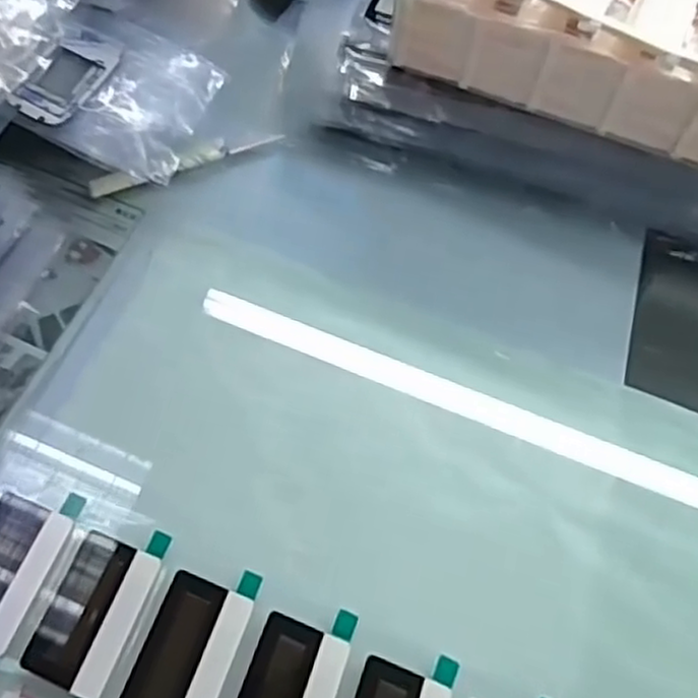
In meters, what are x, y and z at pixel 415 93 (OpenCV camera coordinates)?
(0.035, -0.134, 0.379)

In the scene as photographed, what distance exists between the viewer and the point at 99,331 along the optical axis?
0.360m

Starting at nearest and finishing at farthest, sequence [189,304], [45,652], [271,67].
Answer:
[45,652] < [189,304] < [271,67]

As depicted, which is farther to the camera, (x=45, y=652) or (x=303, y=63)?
(x=303, y=63)

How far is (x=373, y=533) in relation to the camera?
1.087 feet

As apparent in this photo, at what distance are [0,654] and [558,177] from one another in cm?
33.8

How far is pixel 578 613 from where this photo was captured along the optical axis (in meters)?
0.330

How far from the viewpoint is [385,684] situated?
0.991 ft

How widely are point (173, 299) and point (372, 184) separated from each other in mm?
126

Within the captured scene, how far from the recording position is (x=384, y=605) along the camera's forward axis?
317 millimetres

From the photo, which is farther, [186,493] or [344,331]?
[344,331]

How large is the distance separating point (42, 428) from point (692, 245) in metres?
0.335

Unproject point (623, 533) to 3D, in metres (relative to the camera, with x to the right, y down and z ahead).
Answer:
(0.119, 0.078, 0.346)

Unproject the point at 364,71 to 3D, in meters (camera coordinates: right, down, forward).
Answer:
(0.008, -0.146, 0.377)

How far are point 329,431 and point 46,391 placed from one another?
133 millimetres

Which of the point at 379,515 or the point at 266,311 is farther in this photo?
the point at 266,311

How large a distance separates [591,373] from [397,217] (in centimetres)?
12.5

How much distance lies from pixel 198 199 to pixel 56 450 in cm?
15.0

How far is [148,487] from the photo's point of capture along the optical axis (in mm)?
327

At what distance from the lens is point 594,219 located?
0.405 m

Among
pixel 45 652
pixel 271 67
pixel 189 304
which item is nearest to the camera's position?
pixel 45 652

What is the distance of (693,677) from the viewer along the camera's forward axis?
32.3 cm

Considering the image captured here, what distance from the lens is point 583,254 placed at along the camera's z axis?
0.396 metres
